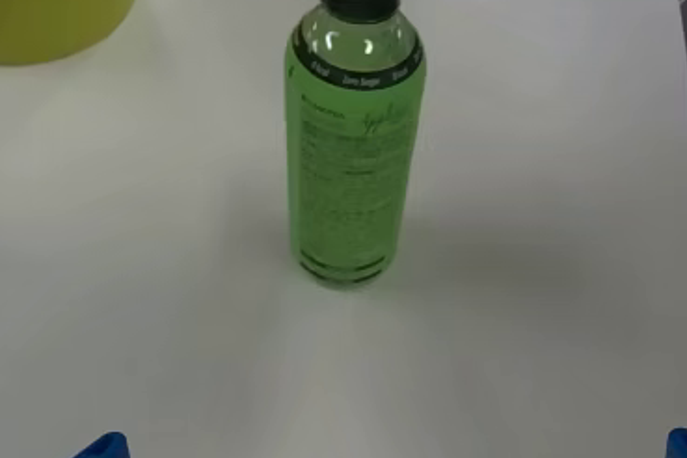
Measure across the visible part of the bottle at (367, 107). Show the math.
True size ≈ 6.0 cm
Edges: (285, 107), (419, 107)
Size in the image = 419 - 285 = 134 px
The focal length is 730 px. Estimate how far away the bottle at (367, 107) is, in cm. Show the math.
Distance from the camera = focal length * true size / size in the image = 730 * 6.0 / 134 = 32.7 cm
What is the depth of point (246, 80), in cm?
51.9
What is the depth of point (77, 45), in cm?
51.5
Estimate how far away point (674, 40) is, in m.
0.591
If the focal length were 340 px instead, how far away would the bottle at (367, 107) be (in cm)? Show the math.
Distance from the camera = focal length * true size / size in the image = 340 * 6.0 / 134 = 15.2 cm
